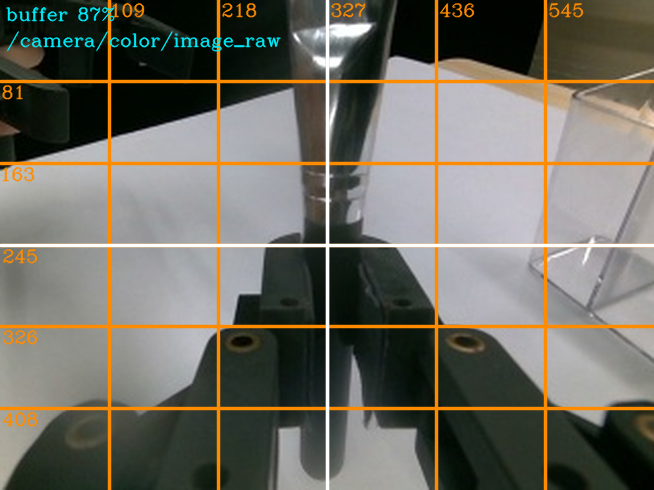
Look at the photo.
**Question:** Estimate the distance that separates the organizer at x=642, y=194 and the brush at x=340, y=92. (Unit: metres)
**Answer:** 0.175m

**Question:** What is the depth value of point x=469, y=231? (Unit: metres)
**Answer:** 0.293m

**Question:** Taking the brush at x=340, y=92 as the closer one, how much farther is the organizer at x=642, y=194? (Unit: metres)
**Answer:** 0.123m

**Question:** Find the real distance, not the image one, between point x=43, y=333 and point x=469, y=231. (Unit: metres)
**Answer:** 0.267m

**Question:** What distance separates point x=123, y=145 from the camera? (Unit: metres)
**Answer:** 0.443m

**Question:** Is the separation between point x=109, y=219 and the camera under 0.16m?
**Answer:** No

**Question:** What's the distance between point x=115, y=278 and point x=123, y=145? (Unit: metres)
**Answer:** 0.217m

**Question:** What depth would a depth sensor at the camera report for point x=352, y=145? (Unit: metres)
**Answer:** 0.070m

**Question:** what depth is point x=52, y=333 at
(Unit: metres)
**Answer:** 0.245m

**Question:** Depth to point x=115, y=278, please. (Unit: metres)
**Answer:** 0.280m

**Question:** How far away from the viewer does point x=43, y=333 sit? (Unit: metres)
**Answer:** 0.246m

